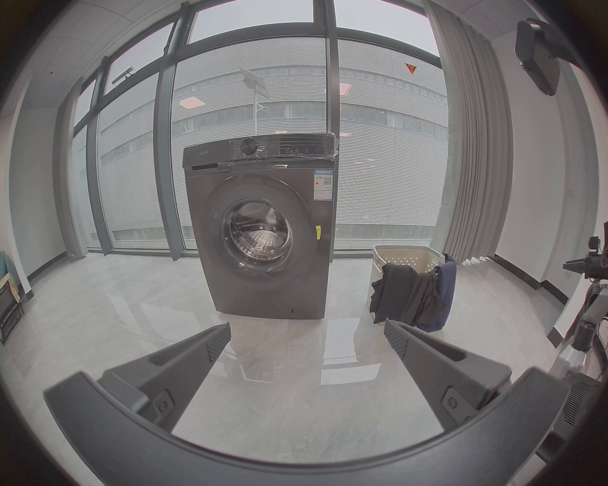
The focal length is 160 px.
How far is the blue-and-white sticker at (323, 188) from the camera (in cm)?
55.2
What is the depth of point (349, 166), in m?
1.23
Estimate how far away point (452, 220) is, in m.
1.08
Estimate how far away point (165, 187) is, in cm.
115.6
